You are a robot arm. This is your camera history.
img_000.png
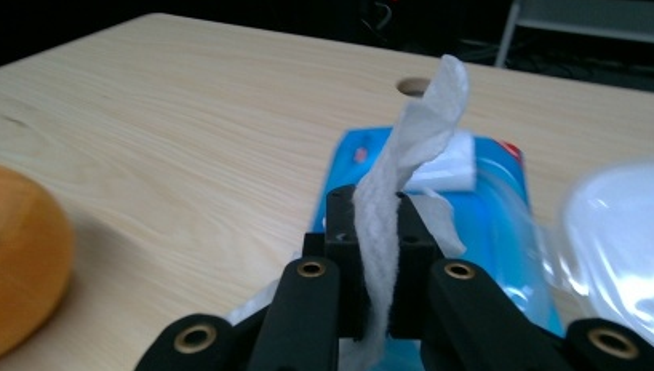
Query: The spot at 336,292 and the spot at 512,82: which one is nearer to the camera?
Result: the spot at 336,292
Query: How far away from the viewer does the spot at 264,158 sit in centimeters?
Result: 31 centimetres
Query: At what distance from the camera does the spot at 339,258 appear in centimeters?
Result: 8 centimetres
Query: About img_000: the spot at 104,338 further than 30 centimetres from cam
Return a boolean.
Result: false
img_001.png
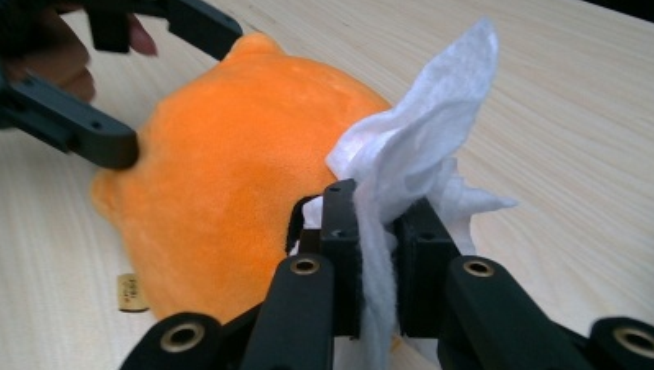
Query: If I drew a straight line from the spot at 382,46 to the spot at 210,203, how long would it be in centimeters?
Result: 29 centimetres
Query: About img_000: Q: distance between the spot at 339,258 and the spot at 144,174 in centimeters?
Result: 28 centimetres
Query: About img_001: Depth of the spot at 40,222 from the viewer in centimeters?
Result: 22 centimetres
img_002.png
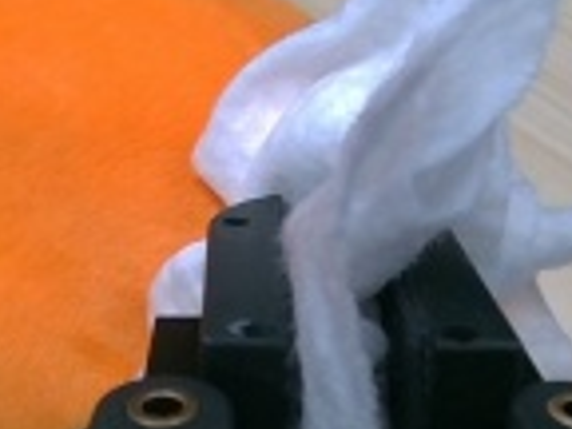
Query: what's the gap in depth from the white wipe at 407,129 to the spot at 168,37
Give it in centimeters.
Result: 5 centimetres
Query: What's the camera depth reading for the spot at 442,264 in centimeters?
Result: 9 centimetres
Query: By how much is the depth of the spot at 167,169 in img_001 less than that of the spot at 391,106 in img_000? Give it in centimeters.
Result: 23 centimetres
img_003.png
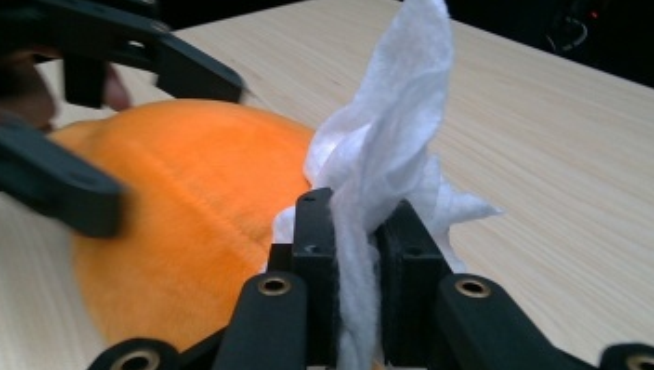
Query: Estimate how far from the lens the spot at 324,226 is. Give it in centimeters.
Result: 8 centimetres
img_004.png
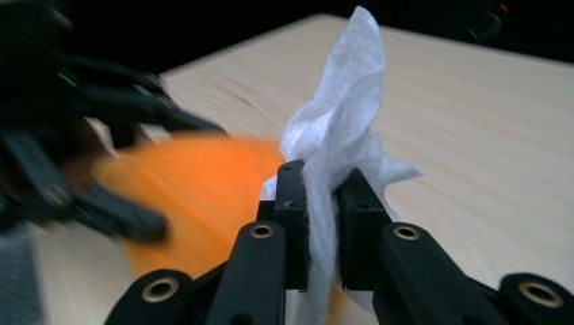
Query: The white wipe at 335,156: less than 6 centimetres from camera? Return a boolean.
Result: false
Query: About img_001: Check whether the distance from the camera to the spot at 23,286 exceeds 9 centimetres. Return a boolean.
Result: true
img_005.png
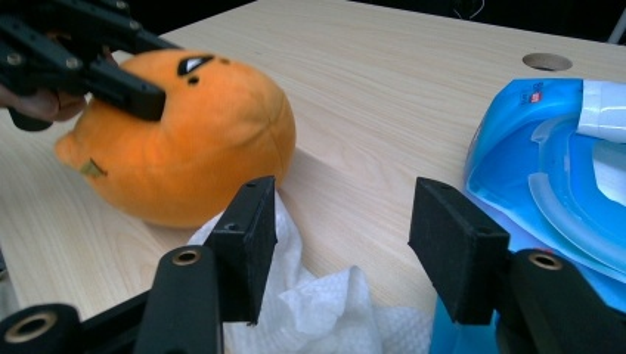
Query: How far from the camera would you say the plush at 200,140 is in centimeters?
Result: 17 centimetres
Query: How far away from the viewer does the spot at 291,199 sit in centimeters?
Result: 25 centimetres
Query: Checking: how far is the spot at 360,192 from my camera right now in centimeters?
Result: 25 centimetres
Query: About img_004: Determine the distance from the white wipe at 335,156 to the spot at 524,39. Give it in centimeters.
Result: 201 centimetres
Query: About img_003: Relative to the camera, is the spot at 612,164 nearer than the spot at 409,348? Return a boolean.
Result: false
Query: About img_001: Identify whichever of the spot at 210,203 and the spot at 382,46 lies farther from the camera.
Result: the spot at 382,46
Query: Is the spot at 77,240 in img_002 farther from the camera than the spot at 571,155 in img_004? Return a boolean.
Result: false
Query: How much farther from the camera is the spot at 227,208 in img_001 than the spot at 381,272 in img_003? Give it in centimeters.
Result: 3 centimetres
